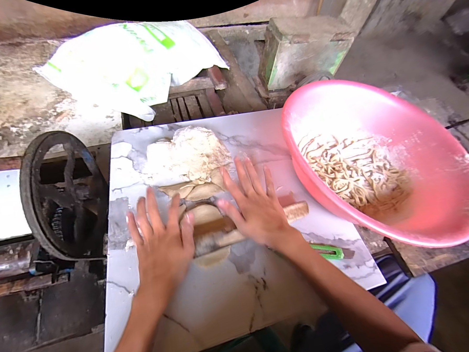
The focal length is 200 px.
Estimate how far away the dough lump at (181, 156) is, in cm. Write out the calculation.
Edges: (143, 169), (232, 161)
Real size ≈ 20.9 cm
Apparent size = √((232 − 143)² + (169 − 161)²) = 89 px
Distance from the camera = focal length × real size ÷ apparent size = 200 × 20.9 ÷ 89 = 47.0 cm
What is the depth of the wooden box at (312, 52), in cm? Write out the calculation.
Edges: (264, 35), (356, 35)
Real size ≈ 40.2 cm
Apparent size = 356 − 264 = 92 px
Distance from the camera = focal length × real size ÷ apparent size = 200 × 40.2 ÷ 92 = 87.4 cm
